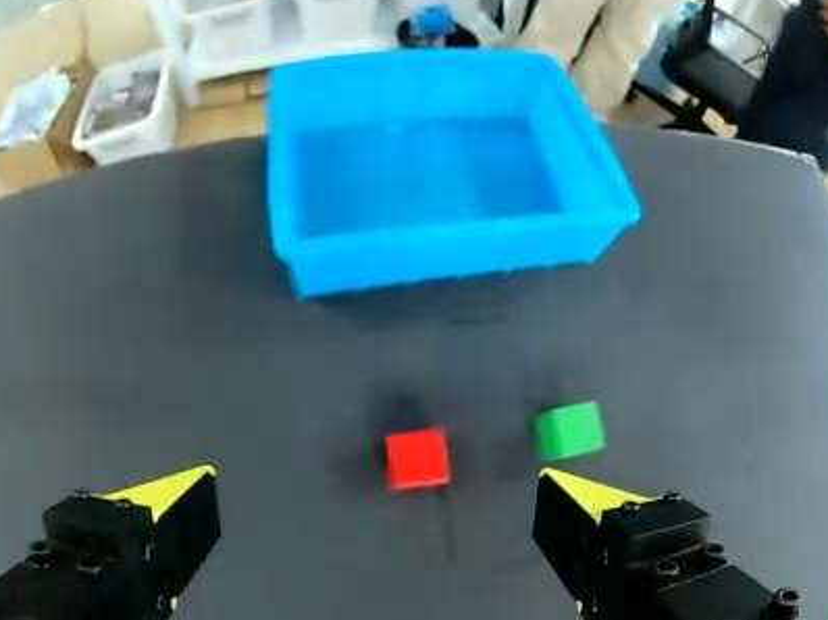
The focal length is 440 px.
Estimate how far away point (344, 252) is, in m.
0.242
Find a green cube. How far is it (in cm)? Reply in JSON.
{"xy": [568, 429], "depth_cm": 23.4}
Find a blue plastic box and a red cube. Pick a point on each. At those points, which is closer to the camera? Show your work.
Blue plastic box: pixel (421, 167), depth: about 33.3 cm
Red cube: pixel (415, 454), depth: about 22.9 cm
Comparison: 22.9 < 33.3
Closer: red cube
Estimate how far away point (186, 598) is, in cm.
21.7
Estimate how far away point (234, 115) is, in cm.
132.2
